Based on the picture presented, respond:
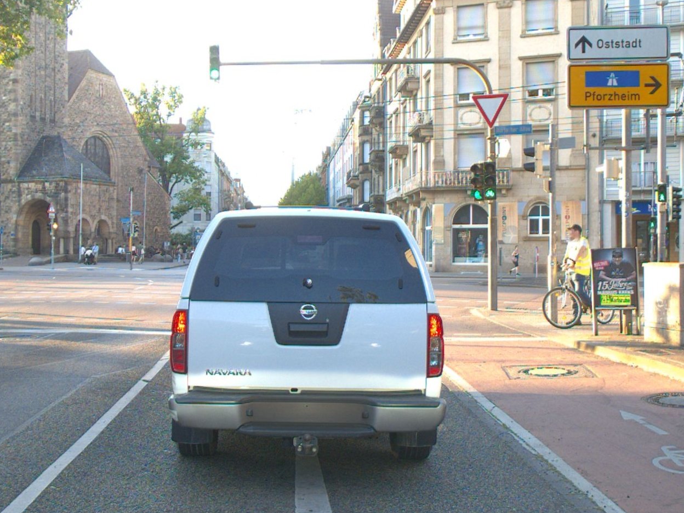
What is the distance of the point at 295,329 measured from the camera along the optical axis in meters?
5.45

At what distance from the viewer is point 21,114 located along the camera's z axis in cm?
7595

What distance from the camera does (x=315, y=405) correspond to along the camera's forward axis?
5513 millimetres

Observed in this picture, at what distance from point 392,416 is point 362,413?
21 centimetres

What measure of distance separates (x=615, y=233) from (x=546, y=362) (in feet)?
129

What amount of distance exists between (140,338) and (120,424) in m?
6.39

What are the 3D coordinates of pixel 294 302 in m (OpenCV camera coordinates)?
(-0.29, 0.27, 5.46)

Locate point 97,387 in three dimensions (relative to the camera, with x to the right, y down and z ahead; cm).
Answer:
(-257, 131, 928)

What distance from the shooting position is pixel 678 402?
8460 mm

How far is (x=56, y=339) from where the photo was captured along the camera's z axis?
1358 centimetres

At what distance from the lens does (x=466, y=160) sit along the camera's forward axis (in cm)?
5117

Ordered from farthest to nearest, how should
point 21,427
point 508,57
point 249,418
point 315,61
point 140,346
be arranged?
1. point 508,57
2. point 315,61
3. point 140,346
4. point 21,427
5. point 249,418

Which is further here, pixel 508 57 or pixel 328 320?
pixel 508 57

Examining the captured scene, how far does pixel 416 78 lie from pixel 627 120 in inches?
578

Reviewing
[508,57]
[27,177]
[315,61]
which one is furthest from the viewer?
[27,177]

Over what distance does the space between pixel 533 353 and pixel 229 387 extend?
741 centimetres

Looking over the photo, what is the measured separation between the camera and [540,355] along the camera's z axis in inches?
467

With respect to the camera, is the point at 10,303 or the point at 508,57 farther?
the point at 508,57

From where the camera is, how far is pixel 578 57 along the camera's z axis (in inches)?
523

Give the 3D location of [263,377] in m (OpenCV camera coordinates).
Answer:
(-0.49, 0.71, 5.45)

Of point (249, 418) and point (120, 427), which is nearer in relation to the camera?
point (249, 418)

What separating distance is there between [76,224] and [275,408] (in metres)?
72.6

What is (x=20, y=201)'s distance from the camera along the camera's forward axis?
247 feet
